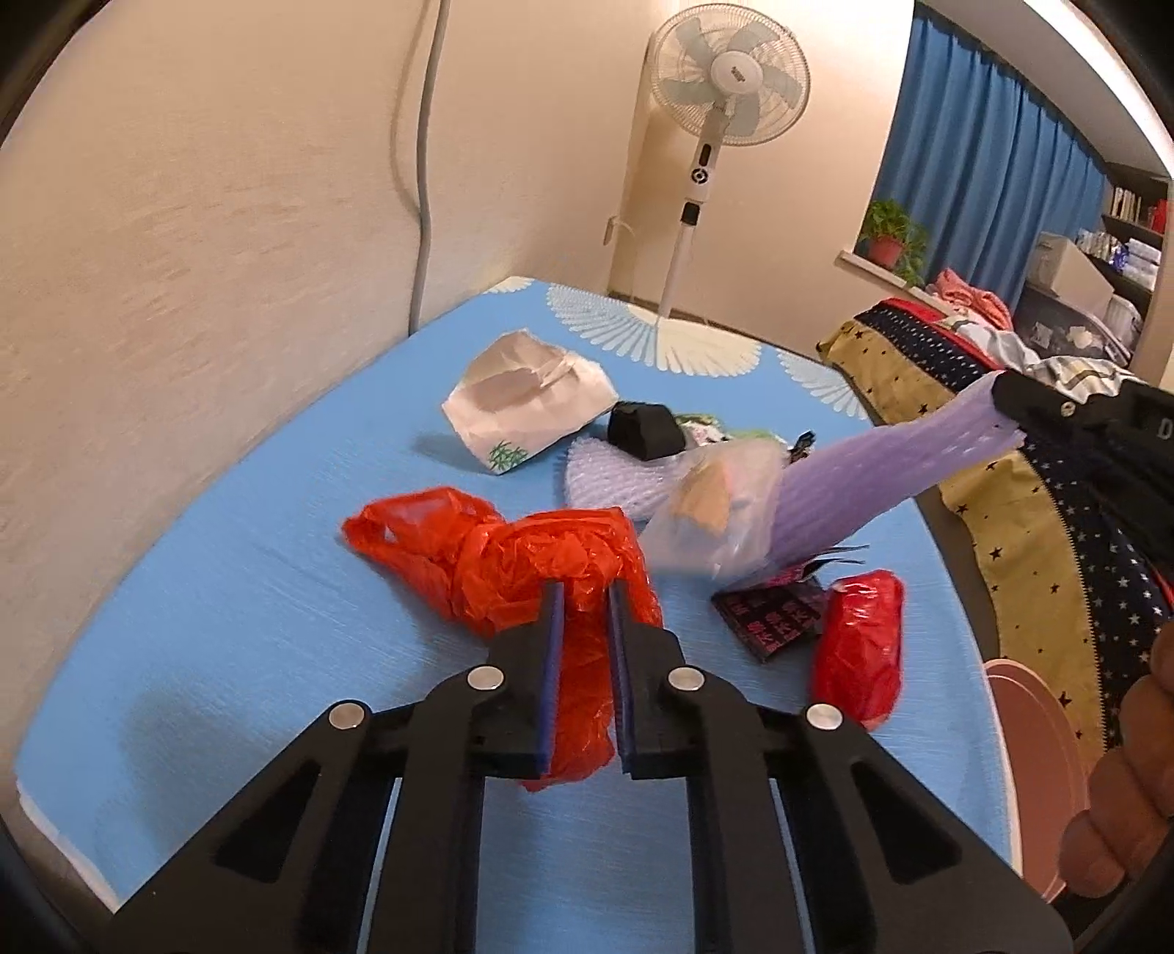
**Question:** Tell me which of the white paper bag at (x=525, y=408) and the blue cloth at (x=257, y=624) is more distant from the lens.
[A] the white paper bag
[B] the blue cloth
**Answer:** [A]

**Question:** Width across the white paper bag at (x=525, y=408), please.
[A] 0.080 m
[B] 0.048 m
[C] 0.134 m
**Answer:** [A]

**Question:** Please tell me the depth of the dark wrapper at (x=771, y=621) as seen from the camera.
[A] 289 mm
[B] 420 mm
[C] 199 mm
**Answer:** [C]

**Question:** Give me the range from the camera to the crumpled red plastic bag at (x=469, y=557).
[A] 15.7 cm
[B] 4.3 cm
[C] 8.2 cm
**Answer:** [A]

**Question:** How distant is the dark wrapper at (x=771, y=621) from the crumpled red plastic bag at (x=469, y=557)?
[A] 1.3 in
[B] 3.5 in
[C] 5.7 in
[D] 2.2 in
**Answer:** [C]

